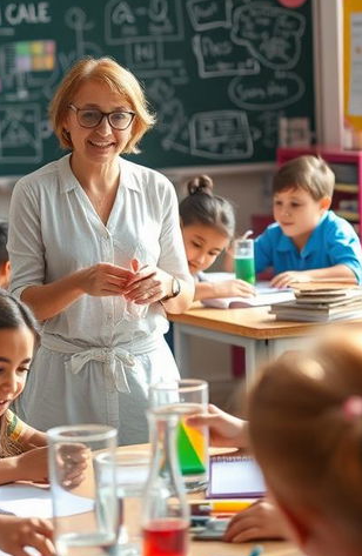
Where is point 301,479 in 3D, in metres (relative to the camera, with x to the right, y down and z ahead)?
(0.10, 0.17, 1.26)

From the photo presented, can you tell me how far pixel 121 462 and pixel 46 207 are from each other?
1.52 m

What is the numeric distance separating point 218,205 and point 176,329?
0.48 m

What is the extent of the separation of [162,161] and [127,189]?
3.06 m

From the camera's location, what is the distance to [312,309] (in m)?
4.38

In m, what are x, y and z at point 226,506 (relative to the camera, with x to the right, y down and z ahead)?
(0.07, 0.36, 2.27)

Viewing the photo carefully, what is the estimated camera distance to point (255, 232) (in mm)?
6514

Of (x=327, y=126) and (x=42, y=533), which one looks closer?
(x=42, y=533)

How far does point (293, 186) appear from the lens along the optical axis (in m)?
5.04

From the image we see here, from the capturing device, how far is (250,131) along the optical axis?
6619 mm

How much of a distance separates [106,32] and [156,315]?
10.2 ft

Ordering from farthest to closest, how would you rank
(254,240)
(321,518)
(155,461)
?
(254,240)
(155,461)
(321,518)

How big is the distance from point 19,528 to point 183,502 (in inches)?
11.8

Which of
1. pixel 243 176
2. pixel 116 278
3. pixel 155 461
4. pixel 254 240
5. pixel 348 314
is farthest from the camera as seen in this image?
pixel 243 176

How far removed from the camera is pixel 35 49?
6327mm

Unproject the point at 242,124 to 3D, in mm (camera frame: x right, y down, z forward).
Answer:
(287, -714, 6603)

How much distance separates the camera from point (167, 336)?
18.9 feet

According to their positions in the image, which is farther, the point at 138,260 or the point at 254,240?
the point at 254,240

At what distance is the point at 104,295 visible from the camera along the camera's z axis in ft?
10.9

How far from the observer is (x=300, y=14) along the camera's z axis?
21.6 ft

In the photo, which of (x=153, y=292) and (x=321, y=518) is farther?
(x=153, y=292)

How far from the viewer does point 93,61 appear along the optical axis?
3.47m

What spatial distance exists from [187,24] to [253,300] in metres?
2.15
